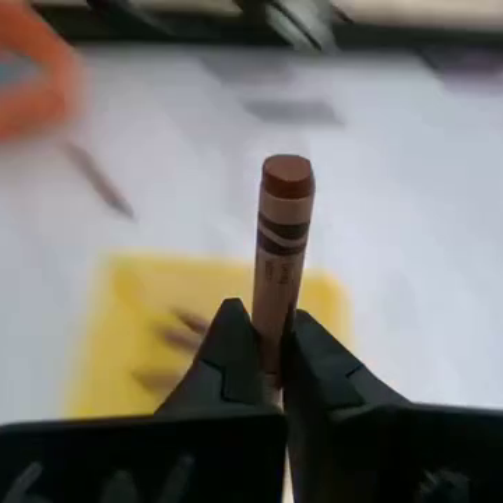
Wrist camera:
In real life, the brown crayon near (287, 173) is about 36 millimetres long.
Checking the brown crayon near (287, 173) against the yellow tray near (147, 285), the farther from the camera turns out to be the yellow tray.
